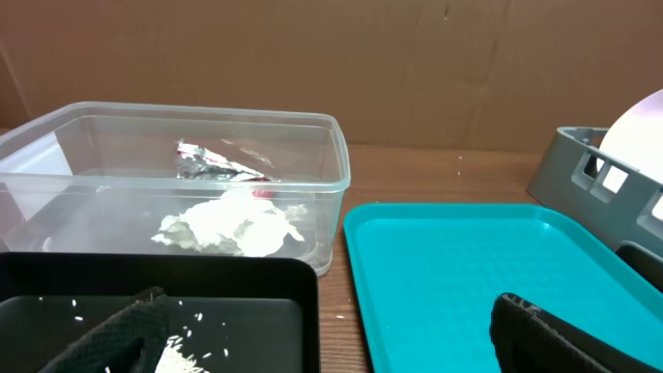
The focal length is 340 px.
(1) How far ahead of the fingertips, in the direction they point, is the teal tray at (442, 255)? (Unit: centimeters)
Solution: 22.8 centimeters
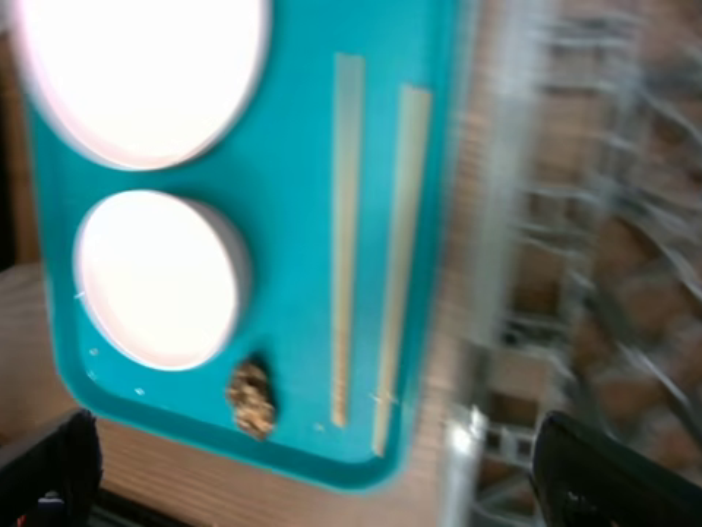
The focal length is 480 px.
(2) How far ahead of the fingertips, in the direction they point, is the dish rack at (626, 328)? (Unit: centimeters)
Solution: 14.5 centimeters
